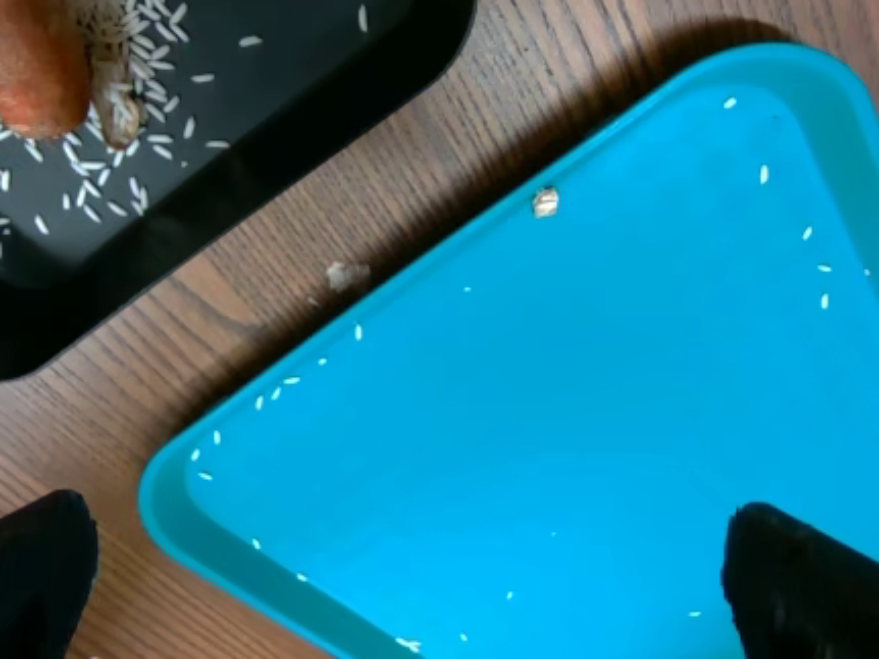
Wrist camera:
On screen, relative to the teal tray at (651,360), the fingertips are lower.
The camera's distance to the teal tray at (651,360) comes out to 26.3 cm.
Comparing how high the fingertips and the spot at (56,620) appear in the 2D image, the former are higher.
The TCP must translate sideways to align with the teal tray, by 9.6 cm to the right.
